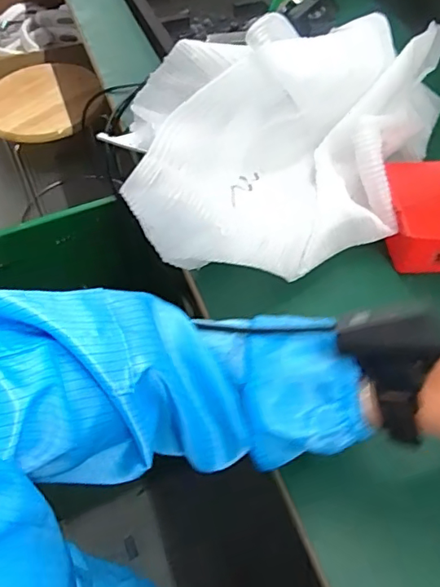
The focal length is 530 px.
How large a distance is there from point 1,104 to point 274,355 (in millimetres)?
1125

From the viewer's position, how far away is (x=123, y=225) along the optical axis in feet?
2.77

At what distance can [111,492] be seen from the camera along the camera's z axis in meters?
1.17

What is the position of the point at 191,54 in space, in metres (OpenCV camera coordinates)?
(-0.028, -0.242, 0.510)

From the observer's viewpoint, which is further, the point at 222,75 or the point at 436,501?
the point at 222,75

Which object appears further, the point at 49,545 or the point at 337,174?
the point at 337,174

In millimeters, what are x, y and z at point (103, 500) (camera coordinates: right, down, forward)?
(-248, 435, 1169)

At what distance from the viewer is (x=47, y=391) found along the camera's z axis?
0.28m

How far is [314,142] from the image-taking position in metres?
0.58

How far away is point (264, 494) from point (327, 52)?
0.91 m

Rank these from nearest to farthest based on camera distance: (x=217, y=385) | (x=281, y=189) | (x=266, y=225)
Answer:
1. (x=217, y=385)
2. (x=266, y=225)
3. (x=281, y=189)

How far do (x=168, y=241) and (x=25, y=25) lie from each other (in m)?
1.46

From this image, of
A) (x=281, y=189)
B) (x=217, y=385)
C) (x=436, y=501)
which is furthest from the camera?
(x=281, y=189)

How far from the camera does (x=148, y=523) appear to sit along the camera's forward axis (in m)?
1.17

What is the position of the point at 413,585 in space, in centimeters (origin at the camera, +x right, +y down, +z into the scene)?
(14.5, 21.6, 42.0)

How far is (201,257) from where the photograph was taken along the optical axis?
465 millimetres

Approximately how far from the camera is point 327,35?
0.54 metres

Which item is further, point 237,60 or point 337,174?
point 337,174

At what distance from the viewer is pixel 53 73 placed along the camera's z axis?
1.28 metres

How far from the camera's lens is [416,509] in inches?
17.33

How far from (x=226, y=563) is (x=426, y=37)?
104.9cm

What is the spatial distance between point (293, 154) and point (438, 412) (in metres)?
0.34

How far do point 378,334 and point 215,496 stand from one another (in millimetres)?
936
